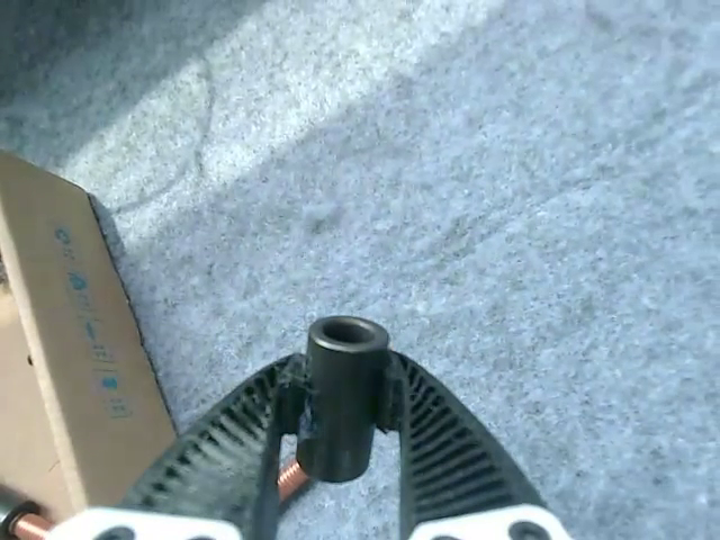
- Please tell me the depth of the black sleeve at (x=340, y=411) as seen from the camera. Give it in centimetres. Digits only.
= 11
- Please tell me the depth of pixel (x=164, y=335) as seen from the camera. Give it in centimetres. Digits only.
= 21
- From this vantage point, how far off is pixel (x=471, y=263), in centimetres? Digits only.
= 18
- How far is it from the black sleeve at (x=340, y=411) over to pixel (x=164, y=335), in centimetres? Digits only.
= 13
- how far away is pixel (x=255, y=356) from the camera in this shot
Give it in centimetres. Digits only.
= 20
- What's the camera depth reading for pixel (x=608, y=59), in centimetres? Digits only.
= 18
